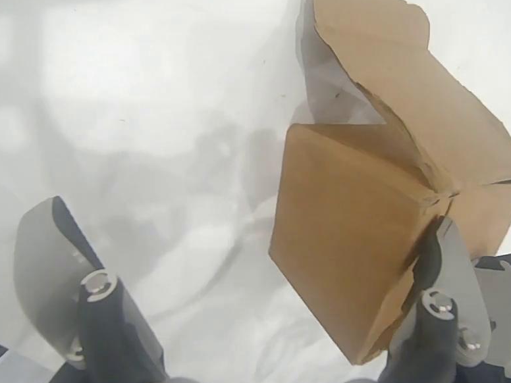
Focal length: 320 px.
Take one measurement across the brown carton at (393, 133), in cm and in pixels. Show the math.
True span ≈ 11.1 cm
Opposite edges: (274, 222), (460, 84)
Span in the image = √((460 − 274)² + (222 − 84)²) = 232 px
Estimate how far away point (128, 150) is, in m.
0.125
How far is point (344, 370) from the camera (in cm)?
33.5
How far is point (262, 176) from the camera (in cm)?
16.2
